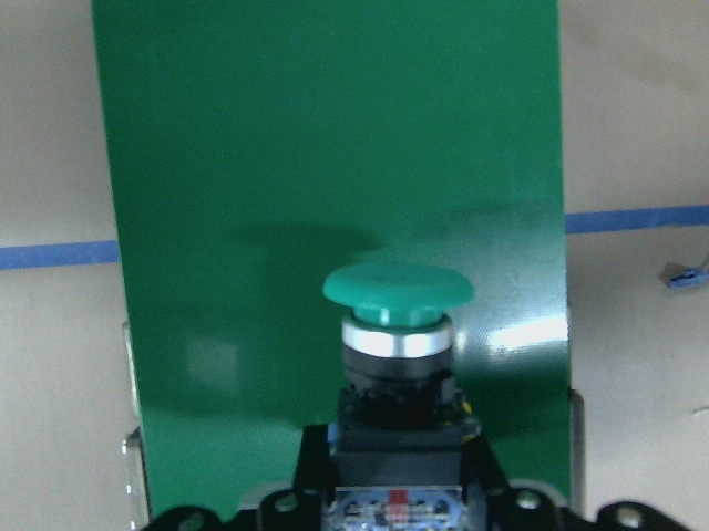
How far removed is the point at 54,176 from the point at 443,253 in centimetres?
17.9

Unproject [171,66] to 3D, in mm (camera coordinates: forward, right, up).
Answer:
(158, -58, 61)

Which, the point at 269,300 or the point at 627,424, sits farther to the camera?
the point at 627,424

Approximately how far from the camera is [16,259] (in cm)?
23.2

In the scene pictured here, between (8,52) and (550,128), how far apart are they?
0.229 m

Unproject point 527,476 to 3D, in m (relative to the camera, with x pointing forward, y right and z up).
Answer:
(0.182, 0.060, -0.075)

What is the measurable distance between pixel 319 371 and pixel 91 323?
129 mm

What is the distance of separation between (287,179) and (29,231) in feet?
0.470

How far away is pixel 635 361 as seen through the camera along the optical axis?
0.262 metres

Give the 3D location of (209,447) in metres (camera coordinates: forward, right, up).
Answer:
(0.172, -0.050, -0.061)

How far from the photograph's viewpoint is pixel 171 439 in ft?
0.558

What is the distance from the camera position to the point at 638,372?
0.863 feet

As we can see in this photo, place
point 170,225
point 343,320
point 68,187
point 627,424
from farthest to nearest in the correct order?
point 627,424 > point 68,187 > point 170,225 > point 343,320

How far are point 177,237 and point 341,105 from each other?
0.067 metres

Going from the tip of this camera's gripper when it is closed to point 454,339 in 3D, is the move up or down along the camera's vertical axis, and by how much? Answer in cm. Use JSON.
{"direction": "up", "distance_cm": 3.3}

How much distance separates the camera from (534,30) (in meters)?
0.166

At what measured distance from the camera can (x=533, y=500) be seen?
0.365 ft

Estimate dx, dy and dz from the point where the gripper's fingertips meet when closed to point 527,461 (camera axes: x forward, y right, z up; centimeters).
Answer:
(2.1, 4.8, -1.2)

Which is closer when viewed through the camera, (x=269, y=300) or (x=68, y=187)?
(x=269, y=300)

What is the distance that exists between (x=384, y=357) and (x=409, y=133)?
75mm

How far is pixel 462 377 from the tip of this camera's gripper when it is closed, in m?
0.034

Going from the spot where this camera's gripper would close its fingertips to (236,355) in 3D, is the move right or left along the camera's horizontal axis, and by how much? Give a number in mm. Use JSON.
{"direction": "left", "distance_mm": 52}

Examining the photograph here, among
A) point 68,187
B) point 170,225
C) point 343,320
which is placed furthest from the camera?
point 68,187

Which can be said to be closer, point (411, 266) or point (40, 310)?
point (411, 266)

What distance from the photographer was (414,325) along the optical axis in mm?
136

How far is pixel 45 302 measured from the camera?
23.5 centimetres

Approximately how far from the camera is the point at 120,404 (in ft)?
0.795
